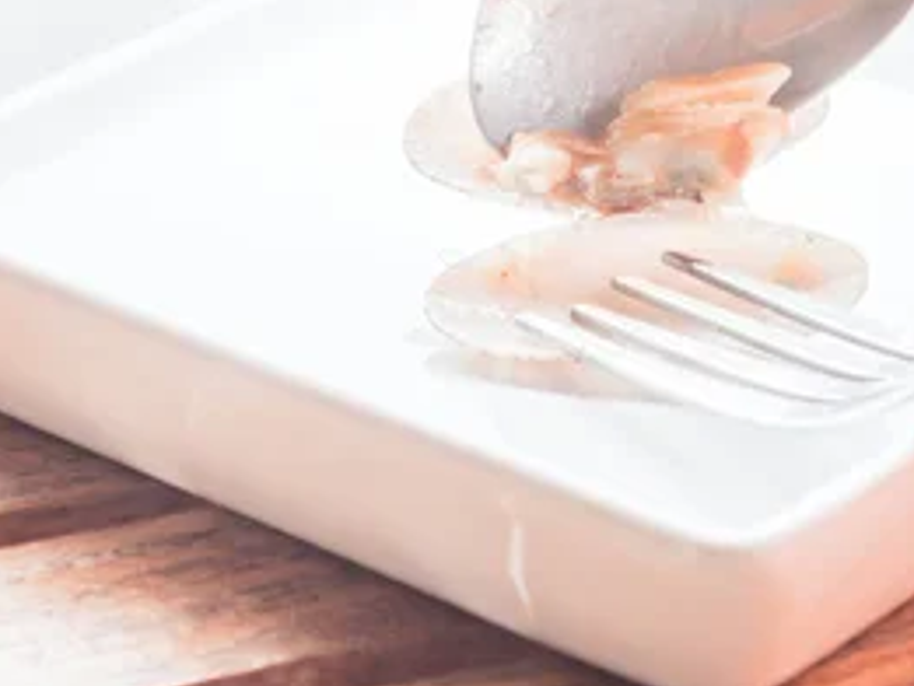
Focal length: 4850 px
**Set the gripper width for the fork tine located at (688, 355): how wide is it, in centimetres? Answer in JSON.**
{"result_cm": 0.3}

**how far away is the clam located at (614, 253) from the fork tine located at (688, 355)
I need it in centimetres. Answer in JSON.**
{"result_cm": 2.6}

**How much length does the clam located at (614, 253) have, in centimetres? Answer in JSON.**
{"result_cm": 4.5}

